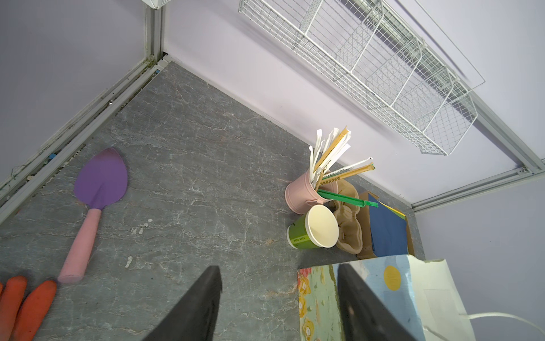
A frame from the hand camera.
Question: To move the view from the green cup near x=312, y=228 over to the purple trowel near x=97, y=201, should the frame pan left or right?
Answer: Left.

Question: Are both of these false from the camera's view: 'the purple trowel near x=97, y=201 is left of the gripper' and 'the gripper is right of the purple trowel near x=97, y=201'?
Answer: No.

